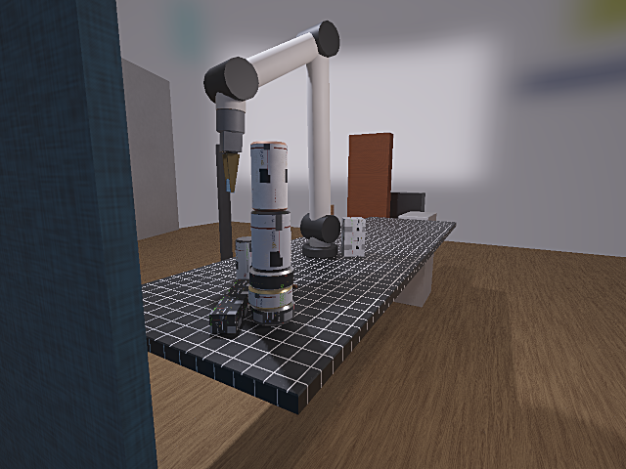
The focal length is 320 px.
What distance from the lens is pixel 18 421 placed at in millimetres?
289

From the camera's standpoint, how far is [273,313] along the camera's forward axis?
593 mm

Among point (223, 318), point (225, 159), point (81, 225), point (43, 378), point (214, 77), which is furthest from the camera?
point (225, 159)

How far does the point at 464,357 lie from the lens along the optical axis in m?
1.666

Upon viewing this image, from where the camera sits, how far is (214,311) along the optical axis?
22.80 inches

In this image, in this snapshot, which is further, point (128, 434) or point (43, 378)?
point (43, 378)

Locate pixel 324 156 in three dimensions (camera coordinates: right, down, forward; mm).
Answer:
(38, -261, 1076)

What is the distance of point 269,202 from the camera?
0.565 m

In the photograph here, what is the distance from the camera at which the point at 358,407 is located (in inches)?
50.86

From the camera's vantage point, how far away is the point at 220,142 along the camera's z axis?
0.866 meters

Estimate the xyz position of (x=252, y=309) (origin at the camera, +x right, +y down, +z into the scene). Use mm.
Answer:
(-115, 142, 611)

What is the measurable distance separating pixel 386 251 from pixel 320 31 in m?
0.773

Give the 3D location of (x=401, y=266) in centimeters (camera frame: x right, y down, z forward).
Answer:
(28.3, 10.1, 102.4)

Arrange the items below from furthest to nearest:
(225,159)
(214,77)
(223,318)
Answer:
1. (225,159)
2. (214,77)
3. (223,318)

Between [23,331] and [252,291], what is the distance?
36.4 centimetres

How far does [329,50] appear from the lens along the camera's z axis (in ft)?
3.303

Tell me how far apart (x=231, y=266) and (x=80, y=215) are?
846 mm

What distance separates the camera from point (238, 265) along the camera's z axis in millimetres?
806

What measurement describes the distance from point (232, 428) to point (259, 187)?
1031 mm

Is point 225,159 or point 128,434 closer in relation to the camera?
point 128,434

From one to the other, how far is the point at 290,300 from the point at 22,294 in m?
0.418

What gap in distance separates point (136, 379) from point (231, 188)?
27.48 inches
